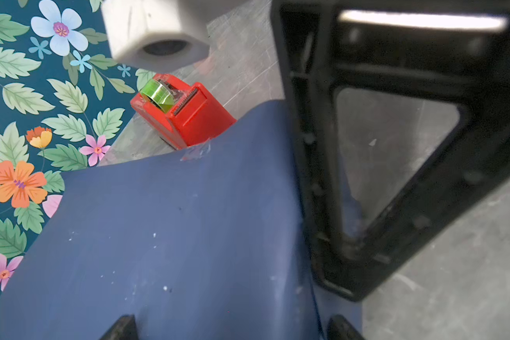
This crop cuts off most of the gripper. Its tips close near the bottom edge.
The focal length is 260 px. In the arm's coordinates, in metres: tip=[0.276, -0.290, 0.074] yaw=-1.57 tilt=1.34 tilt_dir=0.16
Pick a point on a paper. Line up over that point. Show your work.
Paper: at (166, 253)
Going straight down, the gripper lands at: (232, 332)
Offset right in the picture ≈ -0.023 m
Offset up in the picture ≈ 0.029 m
Picture right, in the arm's axes = (cos(yaw), sin(yaw)) = (cos(-1.57), sin(-1.57)) = (0.001, -1.000)
Picture up, in the arm's axes = (-sin(yaw), cos(yaw)) = (1.000, 0.001)
Move = offset right * picture right + offset up * picture up = -0.023 * (0.001, -1.000) + 0.029 * (1.000, 0.001) = (0.029, 0.023) m
Target = tip + move = (0.276, -0.290) + (0.029, 0.023) = (0.305, -0.267) m
Distance to move = sqrt(0.029^2 + 0.023^2) = 0.037 m
Lined up before moving (within 0.02 m)? 0.037 >= 0.02, so no
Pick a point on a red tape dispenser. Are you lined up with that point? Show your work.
Red tape dispenser: at (187, 110)
Going straight down, the gripper lands at: (232, 332)
Offset right in the picture ≈ -0.046 m
Offset up in the picture ≈ 0.185 m
Picture right, in the arm's axes = (cos(yaw), sin(yaw)) = (cos(-1.57), sin(-1.57)) = (0.001, -1.000)
Picture up, in the arm's axes = (-sin(yaw), cos(yaw)) = (1.000, 0.001)
Move = offset right * picture right + offset up * picture up = -0.046 * (0.001, -1.000) + 0.185 * (1.000, 0.001) = (0.185, 0.046) m
Target = tip + move = (0.276, -0.290) + (0.185, 0.046) = (0.461, -0.244) m
Distance to move = sqrt(0.185^2 + 0.046^2) = 0.191 m
Lined up (within 0.02 m)? 0.191 >= 0.02, so no
